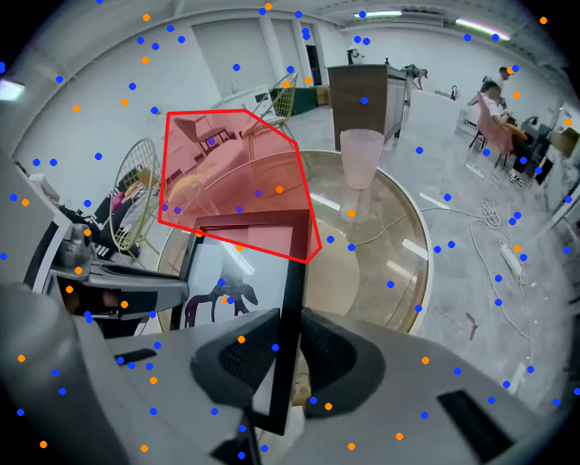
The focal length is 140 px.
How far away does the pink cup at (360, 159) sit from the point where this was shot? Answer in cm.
22.4
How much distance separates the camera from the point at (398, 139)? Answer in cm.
124.3
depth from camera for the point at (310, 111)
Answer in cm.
273.8
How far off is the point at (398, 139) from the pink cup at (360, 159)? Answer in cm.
176.6
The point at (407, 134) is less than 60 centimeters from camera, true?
No
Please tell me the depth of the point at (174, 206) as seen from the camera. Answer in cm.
22.7
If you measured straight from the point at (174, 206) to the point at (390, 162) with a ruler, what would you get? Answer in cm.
140.7
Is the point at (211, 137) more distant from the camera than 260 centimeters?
No
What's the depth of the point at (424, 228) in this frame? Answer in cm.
18.2
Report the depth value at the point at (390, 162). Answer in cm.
99.7
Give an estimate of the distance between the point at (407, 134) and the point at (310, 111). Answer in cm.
231.9
